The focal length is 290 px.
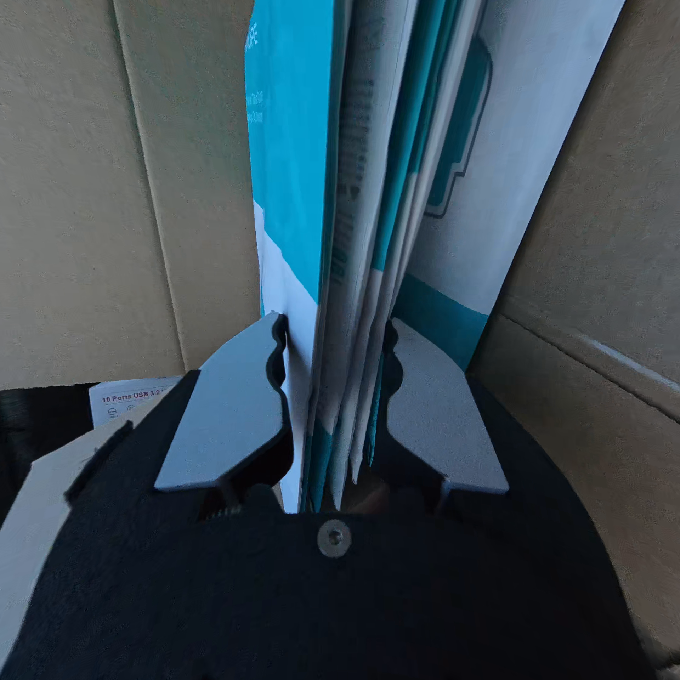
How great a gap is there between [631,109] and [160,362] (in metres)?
0.380

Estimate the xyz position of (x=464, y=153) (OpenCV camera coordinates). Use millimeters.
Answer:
(51, -75, 116)

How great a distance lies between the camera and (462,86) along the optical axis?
100mm

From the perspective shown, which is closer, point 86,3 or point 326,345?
point 326,345

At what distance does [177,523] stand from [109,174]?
26.9cm

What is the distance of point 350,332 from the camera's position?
10.4 cm

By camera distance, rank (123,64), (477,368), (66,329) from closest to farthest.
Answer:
(477,368)
(123,64)
(66,329)

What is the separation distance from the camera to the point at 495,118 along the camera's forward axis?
106 millimetres

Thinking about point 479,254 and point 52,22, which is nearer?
point 479,254

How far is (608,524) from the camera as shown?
105 mm

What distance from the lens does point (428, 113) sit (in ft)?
0.256

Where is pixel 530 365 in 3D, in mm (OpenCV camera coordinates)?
(84, 11, 126)

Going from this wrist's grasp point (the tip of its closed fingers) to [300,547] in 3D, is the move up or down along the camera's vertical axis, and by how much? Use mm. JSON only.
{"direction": "down", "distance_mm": 44}

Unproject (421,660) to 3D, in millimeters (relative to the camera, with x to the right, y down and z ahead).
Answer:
(11, 42, 37)

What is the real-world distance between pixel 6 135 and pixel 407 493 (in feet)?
1.022

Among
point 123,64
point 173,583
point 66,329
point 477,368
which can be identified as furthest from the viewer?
point 66,329

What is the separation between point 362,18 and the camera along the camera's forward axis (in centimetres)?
7.3

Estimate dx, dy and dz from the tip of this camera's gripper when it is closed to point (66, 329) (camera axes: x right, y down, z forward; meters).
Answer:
(-0.249, 0.000, 0.118)

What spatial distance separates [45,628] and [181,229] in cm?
27.2

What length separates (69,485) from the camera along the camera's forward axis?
0.668 feet

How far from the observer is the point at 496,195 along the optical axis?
0.112m

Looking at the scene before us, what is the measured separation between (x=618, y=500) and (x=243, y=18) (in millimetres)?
342

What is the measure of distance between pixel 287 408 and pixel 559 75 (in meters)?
0.135

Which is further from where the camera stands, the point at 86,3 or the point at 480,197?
the point at 86,3

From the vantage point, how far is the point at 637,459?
95 mm

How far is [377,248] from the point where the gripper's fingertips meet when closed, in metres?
0.055

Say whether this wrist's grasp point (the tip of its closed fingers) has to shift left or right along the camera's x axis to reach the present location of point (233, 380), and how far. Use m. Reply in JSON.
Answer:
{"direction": "left", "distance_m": 0.031}
